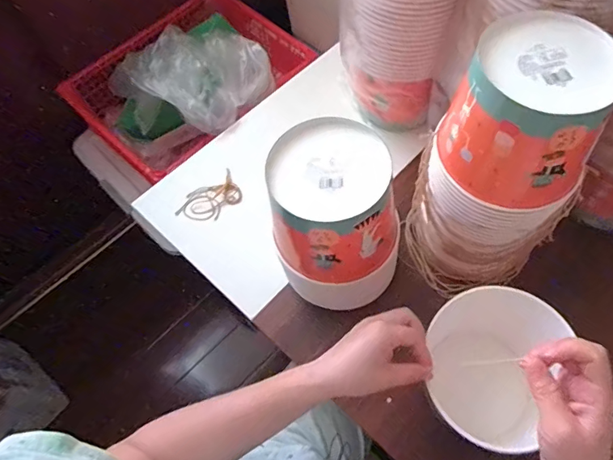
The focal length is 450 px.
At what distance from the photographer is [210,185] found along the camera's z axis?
733 millimetres

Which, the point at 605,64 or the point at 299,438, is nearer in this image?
the point at 605,64

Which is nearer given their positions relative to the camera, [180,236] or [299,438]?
[299,438]

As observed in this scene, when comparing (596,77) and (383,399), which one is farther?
(383,399)

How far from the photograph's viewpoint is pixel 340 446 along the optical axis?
63.2 cm

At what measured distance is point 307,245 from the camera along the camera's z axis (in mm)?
485

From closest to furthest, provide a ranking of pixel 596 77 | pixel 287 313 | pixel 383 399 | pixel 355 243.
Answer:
pixel 596 77 → pixel 355 243 → pixel 383 399 → pixel 287 313

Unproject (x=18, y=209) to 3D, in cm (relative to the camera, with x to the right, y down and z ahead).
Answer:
(-53.9, -4.1, 91.2)

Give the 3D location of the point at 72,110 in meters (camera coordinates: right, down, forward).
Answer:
(-0.516, -0.267, 1.056)

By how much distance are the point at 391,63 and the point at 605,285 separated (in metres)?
0.45

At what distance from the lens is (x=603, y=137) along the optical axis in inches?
19.85

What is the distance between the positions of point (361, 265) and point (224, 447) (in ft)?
0.75

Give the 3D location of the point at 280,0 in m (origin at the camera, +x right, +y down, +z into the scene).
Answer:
(-0.068, -0.630, 1.228)

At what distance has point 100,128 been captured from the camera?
1.10m

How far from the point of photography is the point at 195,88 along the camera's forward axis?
0.78 metres

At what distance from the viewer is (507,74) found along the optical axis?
373 millimetres

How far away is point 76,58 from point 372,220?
845mm

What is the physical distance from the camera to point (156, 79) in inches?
30.26

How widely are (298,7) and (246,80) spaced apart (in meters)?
0.61

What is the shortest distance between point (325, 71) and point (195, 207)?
13.74 inches

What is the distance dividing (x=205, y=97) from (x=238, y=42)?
13.3 centimetres

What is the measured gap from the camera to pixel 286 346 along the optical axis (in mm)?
627

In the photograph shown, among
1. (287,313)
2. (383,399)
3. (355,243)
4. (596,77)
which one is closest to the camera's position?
(596,77)
